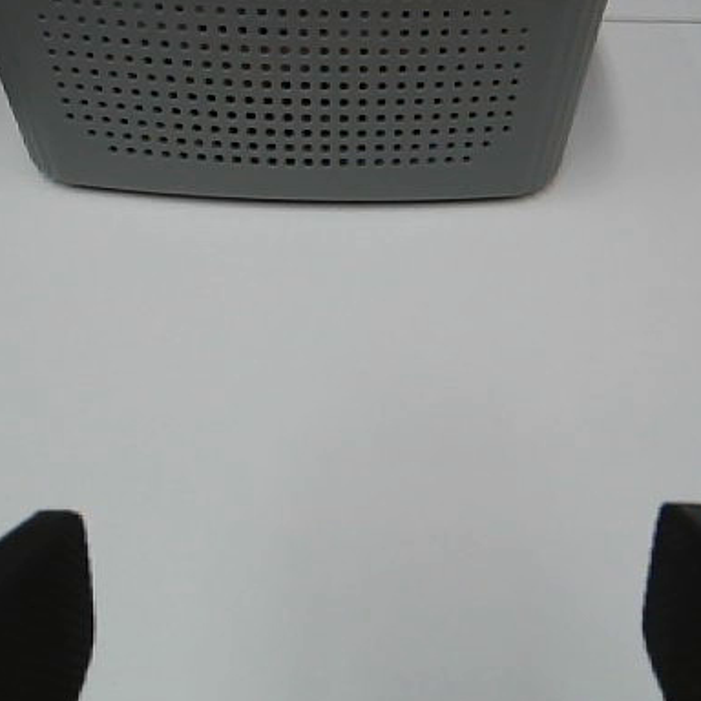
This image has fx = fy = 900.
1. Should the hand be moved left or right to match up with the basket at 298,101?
Left.
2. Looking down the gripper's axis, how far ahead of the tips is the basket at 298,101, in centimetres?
39.5 cm.
